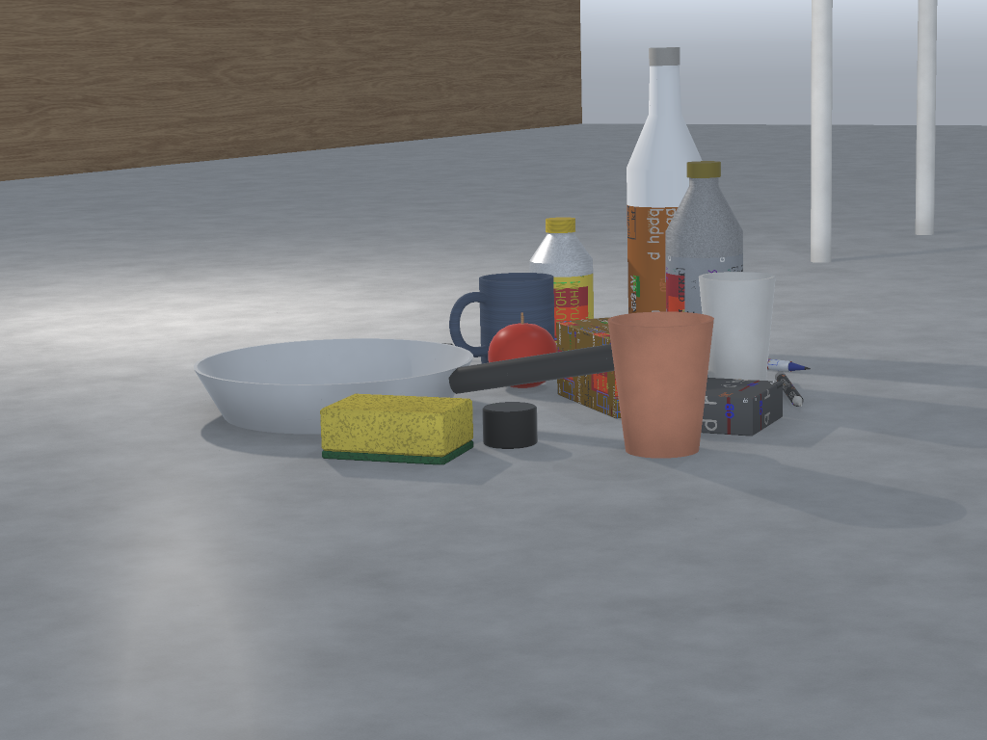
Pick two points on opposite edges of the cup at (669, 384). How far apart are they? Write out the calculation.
True span ≈ 6.6 cm
Opposite edges: (617, 384), (706, 384)
Span in pixels = 706 - 617 = 89 px
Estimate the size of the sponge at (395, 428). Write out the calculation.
True span ≈ 11.6 cm
Opposite edges: (321, 426), (472, 432)
Span in pixels = √((472 - 321)² + (432 - 426)²) = 151 px
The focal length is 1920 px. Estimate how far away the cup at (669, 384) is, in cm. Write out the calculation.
Depth = focal length × true span / span in pixels = 1920 × 6.6 / 89 = 142.4 cm
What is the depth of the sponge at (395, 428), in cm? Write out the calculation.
Depth = focal length × true span / span in pixels = 1920 × 11.6 / 151 = 147.5 cm
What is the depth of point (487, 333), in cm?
182.4
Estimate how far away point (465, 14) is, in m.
6.219
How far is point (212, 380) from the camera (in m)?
1.586
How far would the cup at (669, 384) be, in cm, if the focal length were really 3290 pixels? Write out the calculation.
Depth = focal length × true span / span in pixels = 3290 × 6.6 / 89 = 244.0 cm
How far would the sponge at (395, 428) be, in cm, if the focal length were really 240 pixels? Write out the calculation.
Depth = focal length × true span / span in pixels = 240 × 11.6 / 151 = 18.4 cm
